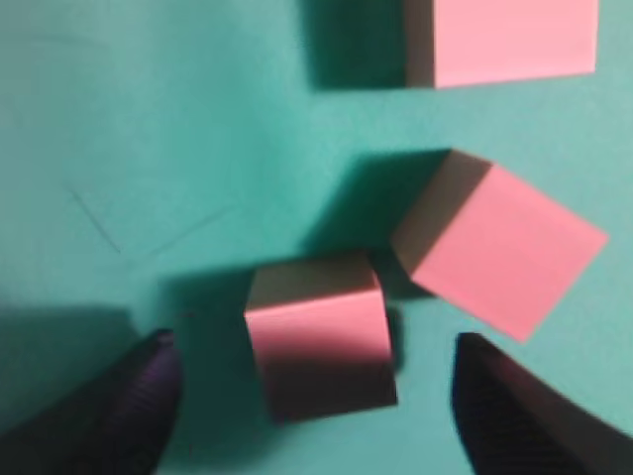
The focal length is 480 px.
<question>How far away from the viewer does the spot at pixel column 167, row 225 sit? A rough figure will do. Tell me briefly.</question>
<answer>It's 13 cm away.</answer>
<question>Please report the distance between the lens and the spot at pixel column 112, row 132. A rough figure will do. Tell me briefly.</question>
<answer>I'd estimate 12 cm.</answer>
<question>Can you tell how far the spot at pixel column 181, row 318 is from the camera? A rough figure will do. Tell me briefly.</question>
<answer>Close to 14 cm.</answer>
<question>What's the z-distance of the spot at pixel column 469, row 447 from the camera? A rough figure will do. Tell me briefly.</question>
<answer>It's roughly 11 cm from the lens.</answer>
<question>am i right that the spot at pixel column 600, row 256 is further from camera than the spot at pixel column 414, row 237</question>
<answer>Yes.</answer>
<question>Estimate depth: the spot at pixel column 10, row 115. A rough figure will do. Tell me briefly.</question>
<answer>The spot at pixel column 10, row 115 sits about 12 cm away.</answer>
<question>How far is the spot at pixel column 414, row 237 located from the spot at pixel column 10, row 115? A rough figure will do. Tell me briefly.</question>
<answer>Roughly 11 cm in a straight line.</answer>
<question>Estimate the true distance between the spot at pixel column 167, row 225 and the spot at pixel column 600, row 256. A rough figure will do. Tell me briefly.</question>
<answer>I'd say 12 cm.</answer>
